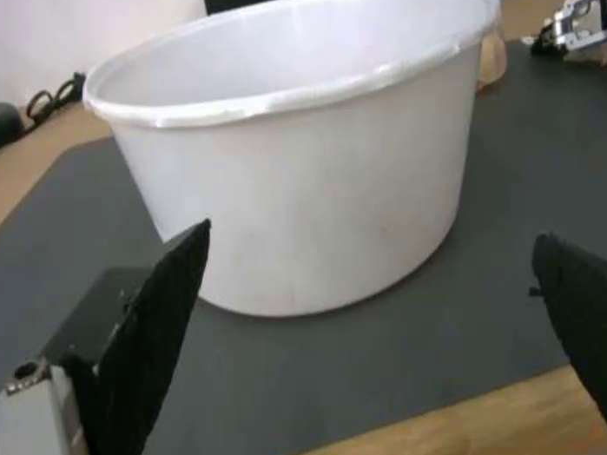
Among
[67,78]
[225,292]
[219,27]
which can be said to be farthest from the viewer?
[67,78]

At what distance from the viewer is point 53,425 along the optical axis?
67mm

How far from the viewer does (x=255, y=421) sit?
0.562 feet

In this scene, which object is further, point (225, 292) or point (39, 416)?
point (225, 292)

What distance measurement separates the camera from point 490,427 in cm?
15.0

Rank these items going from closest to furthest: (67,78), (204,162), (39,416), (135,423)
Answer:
(39,416)
(135,423)
(204,162)
(67,78)

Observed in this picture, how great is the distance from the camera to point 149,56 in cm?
29.3

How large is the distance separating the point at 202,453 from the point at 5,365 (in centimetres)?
12.7

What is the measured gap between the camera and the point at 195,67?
32.0 cm

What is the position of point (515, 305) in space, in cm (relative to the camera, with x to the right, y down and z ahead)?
(9.8, 2.7, 18.7)

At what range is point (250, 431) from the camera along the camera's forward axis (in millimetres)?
168

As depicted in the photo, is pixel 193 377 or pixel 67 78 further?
pixel 67 78

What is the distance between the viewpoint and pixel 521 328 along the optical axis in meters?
0.177

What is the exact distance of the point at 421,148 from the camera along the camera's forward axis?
178mm

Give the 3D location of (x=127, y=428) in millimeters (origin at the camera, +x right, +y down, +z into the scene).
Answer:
(-35, 30, 87)

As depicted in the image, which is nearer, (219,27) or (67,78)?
(219,27)

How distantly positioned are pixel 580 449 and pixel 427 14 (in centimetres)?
21.5

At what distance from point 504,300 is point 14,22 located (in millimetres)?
787

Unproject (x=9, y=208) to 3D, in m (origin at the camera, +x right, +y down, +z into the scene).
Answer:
(-0.258, -0.012, 0.392)

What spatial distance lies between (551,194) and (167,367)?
0.235 m

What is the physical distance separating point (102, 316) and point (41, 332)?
18.6 cm

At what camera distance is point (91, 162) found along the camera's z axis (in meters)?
0.438

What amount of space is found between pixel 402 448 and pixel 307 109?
0.099m
